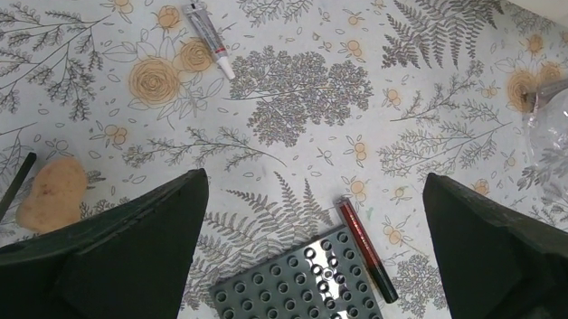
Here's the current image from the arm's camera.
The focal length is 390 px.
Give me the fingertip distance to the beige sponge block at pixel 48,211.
Roughly 0.222 metres.
